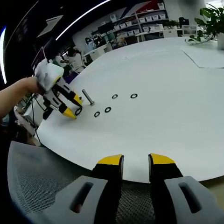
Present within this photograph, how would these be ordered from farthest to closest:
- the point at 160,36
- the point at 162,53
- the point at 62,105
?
the point at 160,36 → the point at 162,53 → the point at 62,105

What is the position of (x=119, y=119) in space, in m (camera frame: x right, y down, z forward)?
(0.016, 0.017, 0.222)

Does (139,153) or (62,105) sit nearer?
(139,153)

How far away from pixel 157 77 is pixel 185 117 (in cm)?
17.1

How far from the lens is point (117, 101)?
0.272 metres

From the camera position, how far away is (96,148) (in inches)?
7.75

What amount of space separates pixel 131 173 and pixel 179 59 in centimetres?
43.4

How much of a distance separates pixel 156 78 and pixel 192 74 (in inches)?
4.67

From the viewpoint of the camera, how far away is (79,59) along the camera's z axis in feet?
7.462

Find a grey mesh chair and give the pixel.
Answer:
(36, 182)

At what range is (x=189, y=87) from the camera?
0.182 m

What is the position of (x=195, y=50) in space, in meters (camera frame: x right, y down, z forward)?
(0.413, -0.330, 0.297)

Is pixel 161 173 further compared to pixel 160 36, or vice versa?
pixel 160 36

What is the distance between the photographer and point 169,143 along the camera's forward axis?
132 millimetres

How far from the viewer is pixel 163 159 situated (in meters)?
0.081

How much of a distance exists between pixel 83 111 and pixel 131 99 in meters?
0.165

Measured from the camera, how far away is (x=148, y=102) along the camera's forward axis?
216mm

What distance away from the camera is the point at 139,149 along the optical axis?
0.153 metres
